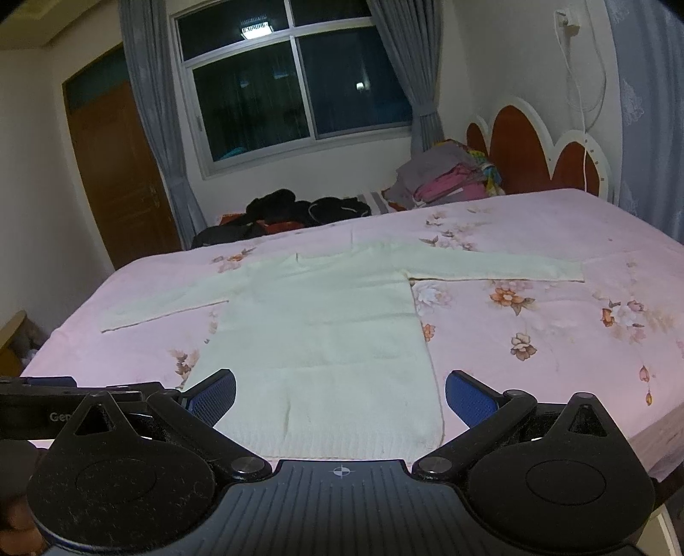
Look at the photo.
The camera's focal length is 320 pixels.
Question: Seen from the camera, which is farther off, the surface at (246, 148) or the surface at (481, 282)?
[1] the surface at (246, 148)
[2] the surface at (481, 282)
Answer: [1]

Question: Tell me if the surface at (269, 50) is beyond 10 feet from the camera.
[1] No
[2] Yes
Answer: [1]

Question: Which of these two is further from the camera: the surface at (167, 121), the surface at (615, 304)?
[1] the surface at (167, 121)
[2] the surface at (615, 304)
Answer: [1]

Question: If I drew a straight line from the surface at (184, 140) to the surface at (481, 282), how long would it be?
[1] 4.5 feet
[2] 7.8 feet
[3] 13.6 feet
[4] 23.8 feet
Answer: [2]

Question: how far the surface at (167, 121) from the surface at (269, 50)
[1] 3.0 feet
[2] 5.3 feet
Answer: [1]

Question: how far is it the surface at (155, 157) to the surface at (615, 304)
[1] 8.6 feet
[2] 14.8 feet
Answer: [1]

